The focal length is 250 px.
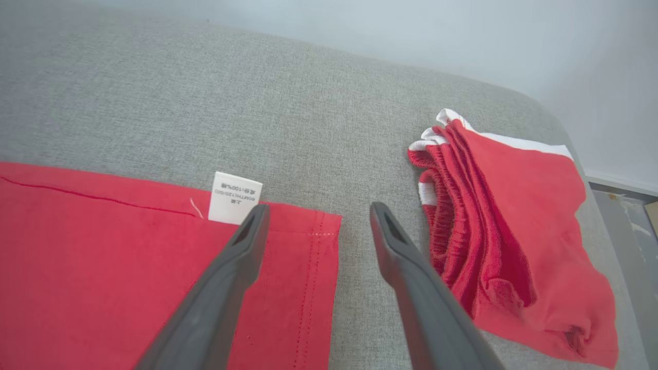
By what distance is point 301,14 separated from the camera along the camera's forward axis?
1.146 feet

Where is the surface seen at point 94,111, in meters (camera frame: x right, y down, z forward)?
(-0.164, -0.065, 0.171)

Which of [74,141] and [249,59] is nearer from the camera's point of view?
[74,141]

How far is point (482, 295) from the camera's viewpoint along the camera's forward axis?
137 mm

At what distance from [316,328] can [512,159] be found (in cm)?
18.2

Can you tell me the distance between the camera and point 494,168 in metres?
0.17

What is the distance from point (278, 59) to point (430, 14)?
248 millimetres

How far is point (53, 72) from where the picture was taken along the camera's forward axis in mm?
178

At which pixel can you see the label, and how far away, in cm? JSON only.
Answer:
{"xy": [234, 197], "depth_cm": 14.3}

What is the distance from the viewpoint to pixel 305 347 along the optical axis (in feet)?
0.46

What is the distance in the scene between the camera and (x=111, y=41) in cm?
20.4

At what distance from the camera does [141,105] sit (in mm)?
180

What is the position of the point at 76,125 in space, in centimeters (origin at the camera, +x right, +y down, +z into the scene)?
(-17.0, -5.3, 16.4)

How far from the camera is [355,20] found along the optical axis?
0.35 meters

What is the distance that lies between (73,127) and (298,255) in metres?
0.17

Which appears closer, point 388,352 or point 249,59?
point 388,352

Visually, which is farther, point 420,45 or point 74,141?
point 420,45

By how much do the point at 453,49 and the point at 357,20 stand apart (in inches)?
5.98
